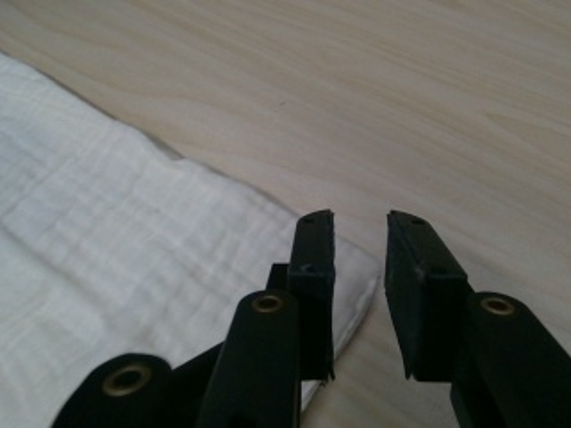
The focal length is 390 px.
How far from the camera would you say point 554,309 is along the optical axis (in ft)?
0.396

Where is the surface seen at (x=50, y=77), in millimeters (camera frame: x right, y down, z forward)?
(-111, -65, 193)

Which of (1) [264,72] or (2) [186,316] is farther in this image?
(1) [264,72]

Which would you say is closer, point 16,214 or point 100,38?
point 16,214

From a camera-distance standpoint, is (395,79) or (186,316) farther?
(395,79)

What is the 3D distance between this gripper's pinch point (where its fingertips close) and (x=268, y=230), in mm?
43

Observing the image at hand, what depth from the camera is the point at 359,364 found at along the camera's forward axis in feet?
0.406

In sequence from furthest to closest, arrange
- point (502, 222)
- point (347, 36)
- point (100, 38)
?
point (100, 38) > point (347, 36) > point (502, 222)

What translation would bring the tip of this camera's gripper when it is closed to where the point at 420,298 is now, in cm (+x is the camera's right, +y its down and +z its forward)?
(0.7, 0.8, -4.0)

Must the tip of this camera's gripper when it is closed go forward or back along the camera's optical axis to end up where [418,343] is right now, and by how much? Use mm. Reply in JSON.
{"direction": "back", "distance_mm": 38}

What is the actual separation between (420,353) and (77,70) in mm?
198

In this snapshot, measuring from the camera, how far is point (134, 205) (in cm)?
15.9

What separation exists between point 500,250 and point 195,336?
0.363 feet

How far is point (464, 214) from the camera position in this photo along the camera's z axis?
13.8cm

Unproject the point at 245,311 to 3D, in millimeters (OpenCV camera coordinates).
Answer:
(-7, 17, 70)

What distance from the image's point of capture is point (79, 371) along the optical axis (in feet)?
0.447

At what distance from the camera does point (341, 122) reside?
0.528 feet

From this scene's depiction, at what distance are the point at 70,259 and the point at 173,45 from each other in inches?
4.29

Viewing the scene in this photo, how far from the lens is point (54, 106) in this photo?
0.608 feet

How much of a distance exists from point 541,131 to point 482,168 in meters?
0.031

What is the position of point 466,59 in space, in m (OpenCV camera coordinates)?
(0.080, -0.069, 0.165)

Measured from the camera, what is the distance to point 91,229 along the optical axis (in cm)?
15.7

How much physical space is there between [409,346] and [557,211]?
97mm

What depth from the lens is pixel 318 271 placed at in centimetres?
7.5

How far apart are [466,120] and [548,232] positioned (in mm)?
54

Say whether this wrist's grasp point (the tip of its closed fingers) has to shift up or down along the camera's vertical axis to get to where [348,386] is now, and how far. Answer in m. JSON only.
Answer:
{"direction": "down", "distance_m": 0.047}

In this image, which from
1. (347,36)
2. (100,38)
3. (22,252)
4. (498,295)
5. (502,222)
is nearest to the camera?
(498,295)
